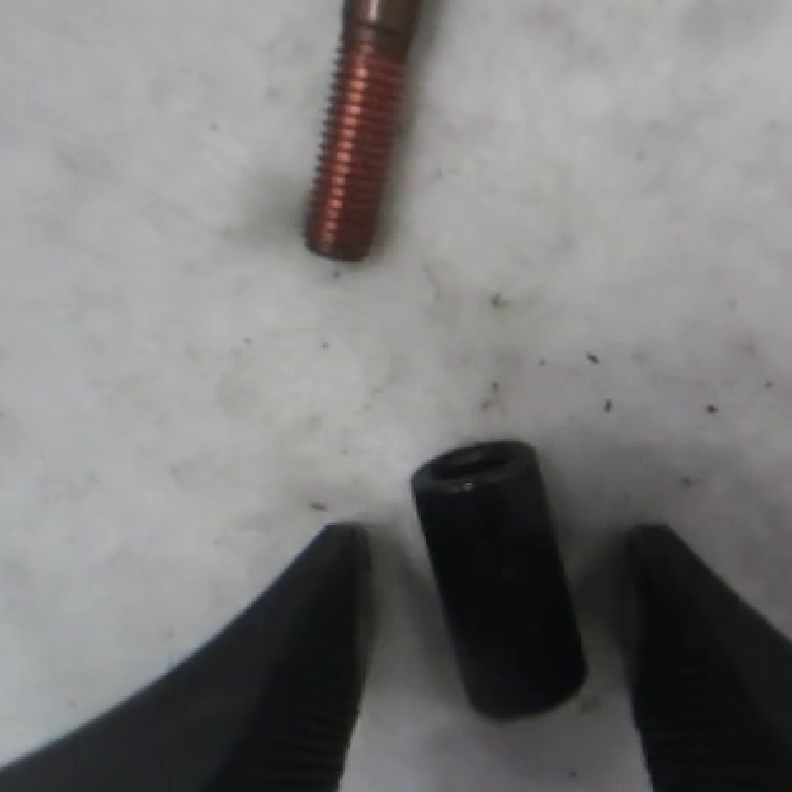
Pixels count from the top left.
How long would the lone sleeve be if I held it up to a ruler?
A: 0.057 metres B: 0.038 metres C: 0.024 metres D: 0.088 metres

B

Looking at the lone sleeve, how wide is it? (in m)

0.017 metres

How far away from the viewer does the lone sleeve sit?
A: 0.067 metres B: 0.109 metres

B

